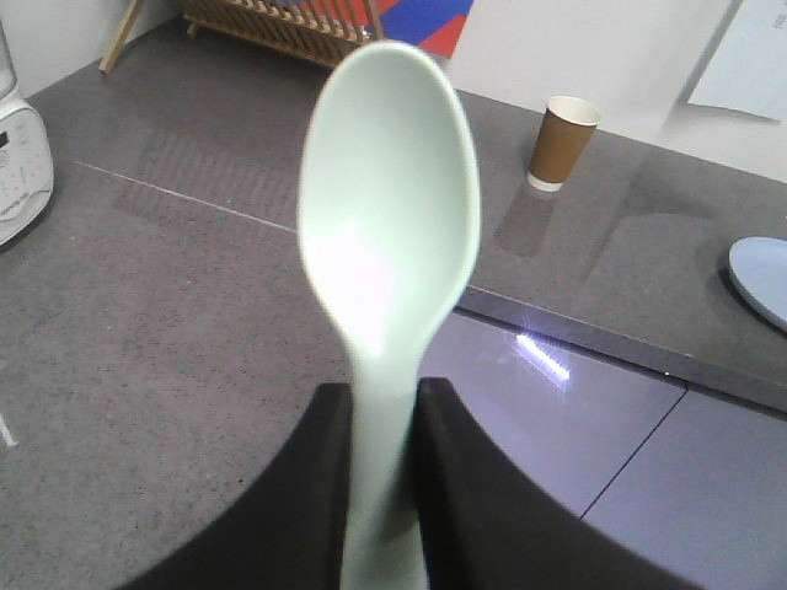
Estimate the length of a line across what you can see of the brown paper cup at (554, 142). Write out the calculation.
Actual size ≈ 7.0 cm
Edges: (538, 138), (582, 150)
Size in the image = √((582 - 538)² + (150 - 138)²) = 46 px
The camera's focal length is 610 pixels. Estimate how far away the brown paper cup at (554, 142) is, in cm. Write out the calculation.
Distance = focal length · actual size / size in the image = 610 · 7.0 / 46 = 92.8 cm
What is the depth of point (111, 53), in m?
1.047
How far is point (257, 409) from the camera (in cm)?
60.4
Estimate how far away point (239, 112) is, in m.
1.037
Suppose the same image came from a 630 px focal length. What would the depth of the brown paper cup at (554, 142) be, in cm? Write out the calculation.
Distance = focal length · actual size / size in the image = 630 · 7.0 / 46 = 95.9 cm
